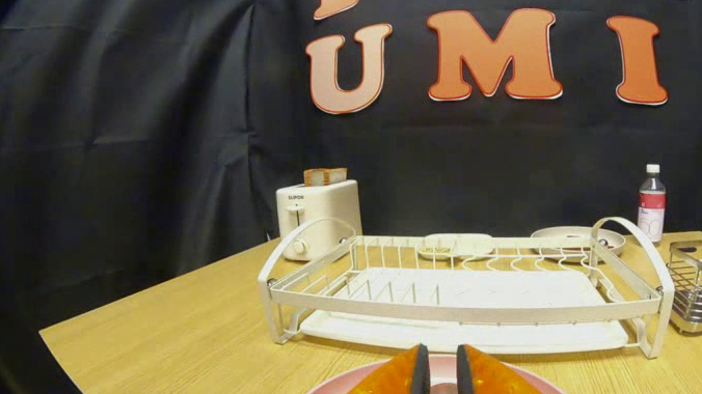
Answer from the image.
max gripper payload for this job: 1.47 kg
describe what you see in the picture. a white dish rack sits on a light wooden table with a toaster holding bread, a bottle and some dishes behind it, in front of a black cloth with orange letters on it.
The dish rack located at (461, 293) and point (651, 86): distance? Round it. Say it as you would aloud. Seventy-seven centimetres.
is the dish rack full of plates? no, the dish rack is empty.
Depth check: which is nearer the camera, point (592, 354) or the dish rack located at (461, 293)? Point (592, 354).
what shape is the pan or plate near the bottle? round
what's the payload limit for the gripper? 1.47 kg
